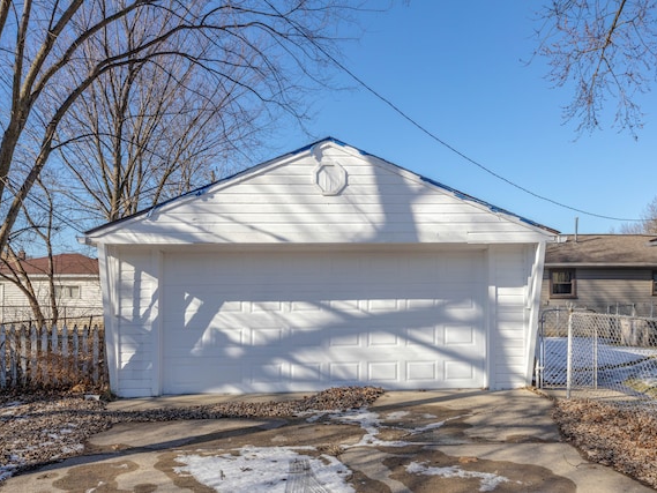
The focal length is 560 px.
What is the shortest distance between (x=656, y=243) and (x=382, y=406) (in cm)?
1524

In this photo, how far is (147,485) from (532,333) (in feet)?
19.3

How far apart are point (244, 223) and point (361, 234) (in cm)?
170

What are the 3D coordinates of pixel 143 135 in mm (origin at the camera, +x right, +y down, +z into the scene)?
(-5222, -3134, 15959)

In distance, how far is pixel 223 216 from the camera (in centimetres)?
805

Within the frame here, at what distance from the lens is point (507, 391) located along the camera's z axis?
8.36 m

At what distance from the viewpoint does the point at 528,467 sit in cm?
505

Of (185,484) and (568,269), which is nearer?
(185,484)

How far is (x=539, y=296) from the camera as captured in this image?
27.1 feet

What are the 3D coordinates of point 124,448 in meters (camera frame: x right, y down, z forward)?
(-2.08, 2.06, 5.75)

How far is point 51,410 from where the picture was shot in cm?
730

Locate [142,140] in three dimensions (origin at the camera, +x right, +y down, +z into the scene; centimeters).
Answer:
(-521, -298, 1583)

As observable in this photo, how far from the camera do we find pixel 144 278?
8284 millimetres

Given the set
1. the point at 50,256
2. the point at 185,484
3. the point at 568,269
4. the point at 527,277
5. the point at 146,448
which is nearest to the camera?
the point at 185,484

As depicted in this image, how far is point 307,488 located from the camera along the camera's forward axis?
14.9 ft

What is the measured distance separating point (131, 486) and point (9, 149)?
6.78 m

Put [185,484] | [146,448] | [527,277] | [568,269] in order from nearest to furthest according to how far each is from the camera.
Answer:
[185,484]
[146,448]
[527,277]
[568,269]

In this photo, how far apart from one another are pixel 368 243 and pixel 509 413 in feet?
9.63

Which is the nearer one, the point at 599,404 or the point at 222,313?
the point at 599,404

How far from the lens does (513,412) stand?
7068 mm

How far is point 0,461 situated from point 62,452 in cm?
54

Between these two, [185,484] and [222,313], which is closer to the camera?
[185,484]

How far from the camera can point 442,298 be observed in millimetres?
8701
